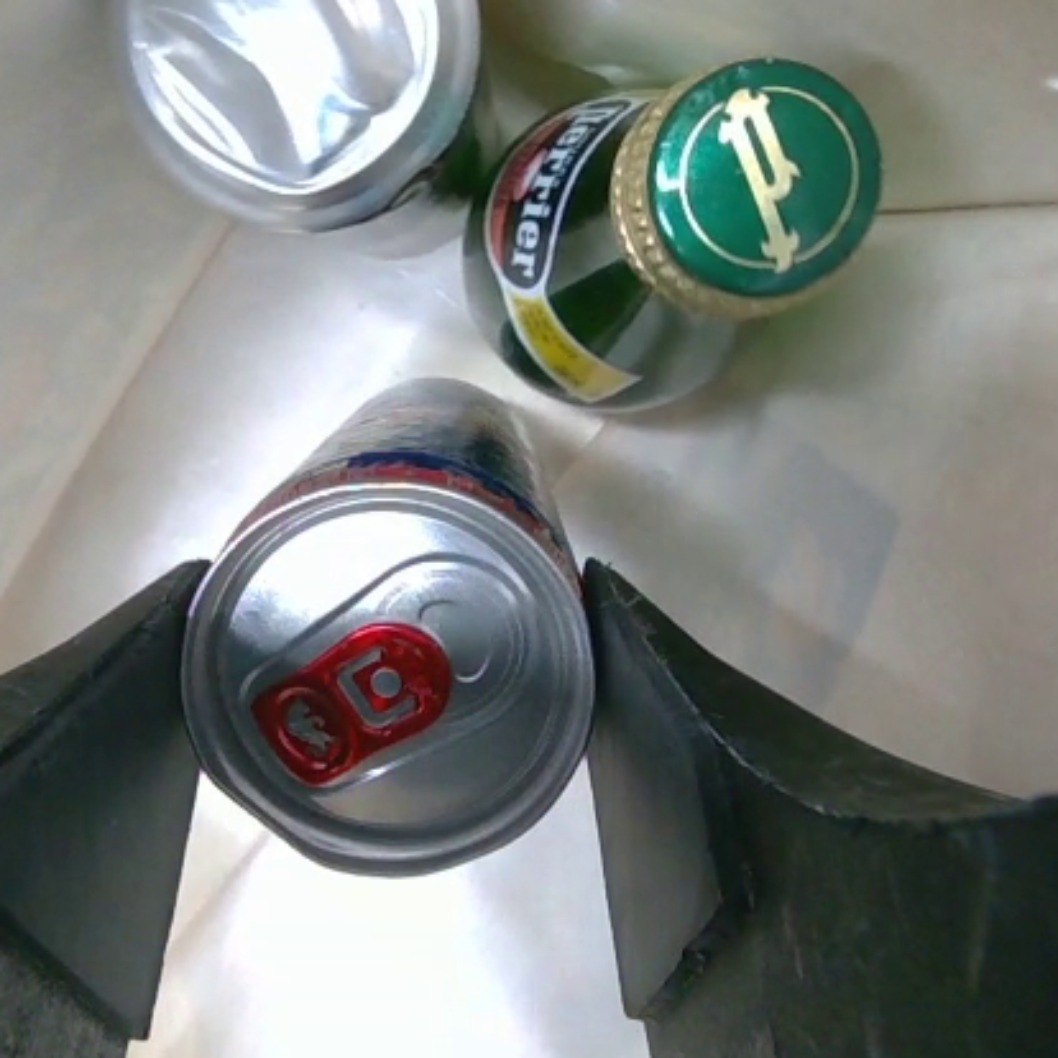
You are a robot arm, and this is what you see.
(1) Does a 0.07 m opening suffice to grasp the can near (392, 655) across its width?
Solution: Yes.
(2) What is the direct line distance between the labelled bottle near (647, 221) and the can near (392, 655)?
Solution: Approximately 0.058 m.
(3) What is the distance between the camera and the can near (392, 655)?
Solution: Approximately 0.122 m.
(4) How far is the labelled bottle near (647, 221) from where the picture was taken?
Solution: Approximately 0.110 m.
